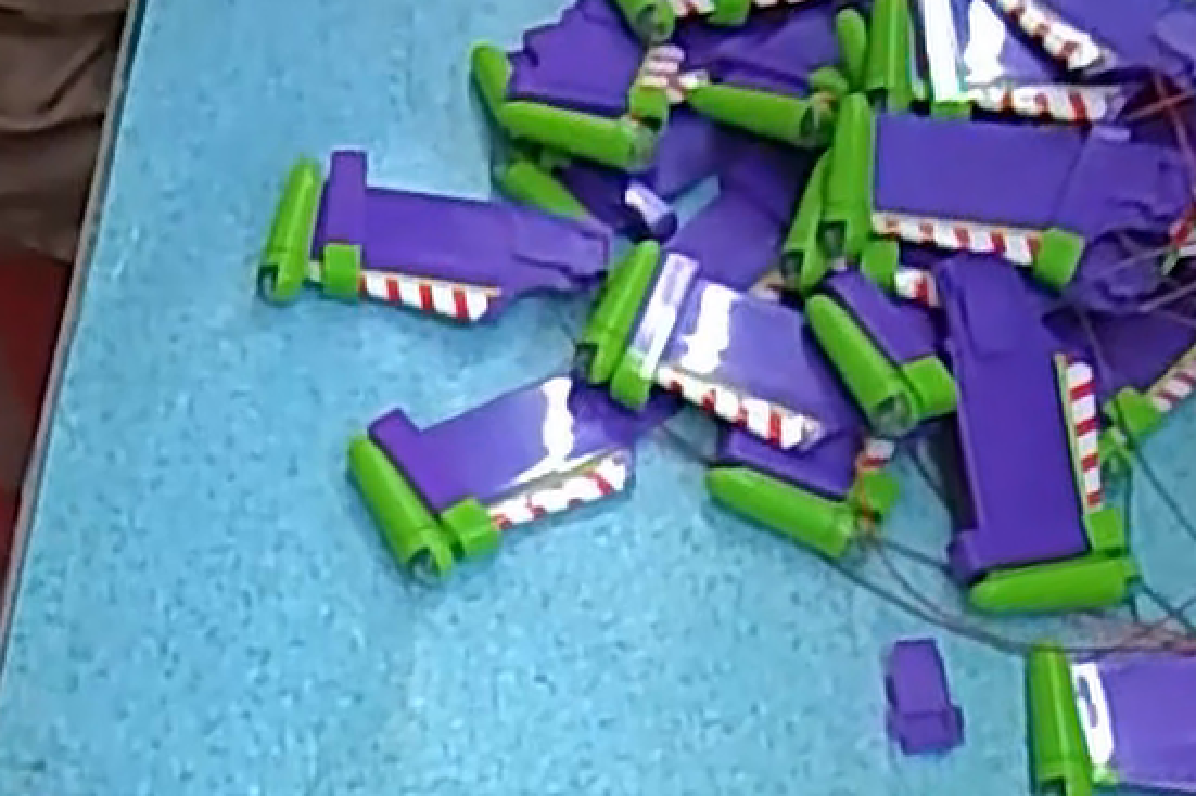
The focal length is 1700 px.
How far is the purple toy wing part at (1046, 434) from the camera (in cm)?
42.4
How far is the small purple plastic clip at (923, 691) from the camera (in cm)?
40.5
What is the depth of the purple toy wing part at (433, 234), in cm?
46.3
